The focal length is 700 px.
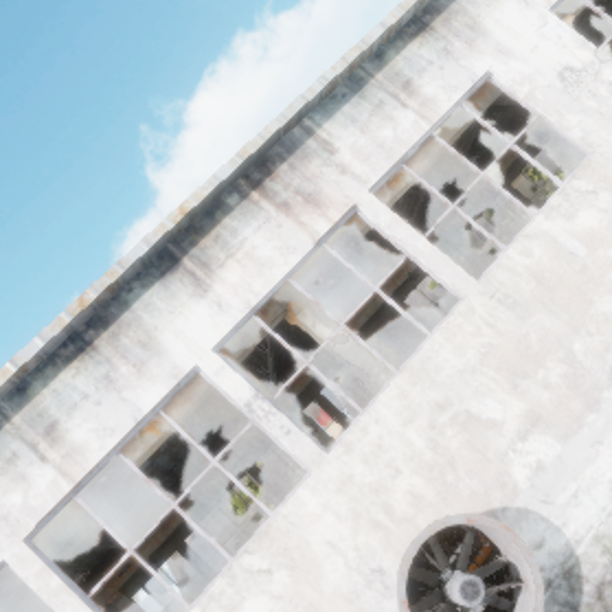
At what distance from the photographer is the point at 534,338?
12146 mm

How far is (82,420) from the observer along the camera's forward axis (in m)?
11.5

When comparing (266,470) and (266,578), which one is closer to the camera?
(266,578)

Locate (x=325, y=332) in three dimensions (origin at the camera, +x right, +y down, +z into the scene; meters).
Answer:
(0.46, 0.58, 15.09)

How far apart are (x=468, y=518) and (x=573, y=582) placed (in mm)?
2189

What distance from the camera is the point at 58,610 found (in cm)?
1054

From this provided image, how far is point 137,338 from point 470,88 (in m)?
7.99

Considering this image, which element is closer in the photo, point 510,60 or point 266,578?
point 266,578

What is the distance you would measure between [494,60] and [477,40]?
56 cm

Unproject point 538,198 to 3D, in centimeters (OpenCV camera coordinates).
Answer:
(1477, -674, 4383)

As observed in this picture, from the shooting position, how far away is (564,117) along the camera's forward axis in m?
13.6

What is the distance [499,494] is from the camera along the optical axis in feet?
37.0

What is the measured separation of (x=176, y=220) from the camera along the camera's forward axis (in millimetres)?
12167

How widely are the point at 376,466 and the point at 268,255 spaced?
13.5 ft

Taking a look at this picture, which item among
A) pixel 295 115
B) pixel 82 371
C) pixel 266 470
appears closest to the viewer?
pixel 82 371

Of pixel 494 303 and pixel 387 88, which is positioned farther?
pixel 387 88

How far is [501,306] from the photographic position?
485 inches

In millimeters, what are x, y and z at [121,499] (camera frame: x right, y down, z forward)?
(-6197, 6586, 24003)

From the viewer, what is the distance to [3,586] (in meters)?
13.3

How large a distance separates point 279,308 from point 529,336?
5467 millimetres

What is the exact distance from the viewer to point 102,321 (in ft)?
39.4

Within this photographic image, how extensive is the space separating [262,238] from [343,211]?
5.11ft

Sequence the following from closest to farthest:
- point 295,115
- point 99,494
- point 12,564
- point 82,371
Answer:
point 12,564, point 82,371, point 295,115, point 99,494
